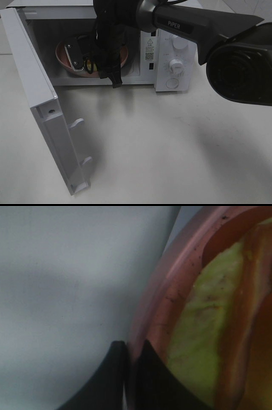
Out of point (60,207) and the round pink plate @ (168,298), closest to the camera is the round pink plate @ (168,298).
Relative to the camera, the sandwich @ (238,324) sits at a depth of 13cm.
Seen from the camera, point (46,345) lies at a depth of 19cm.
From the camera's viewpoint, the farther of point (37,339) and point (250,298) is point (37,339).
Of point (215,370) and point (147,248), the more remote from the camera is point (147,248).
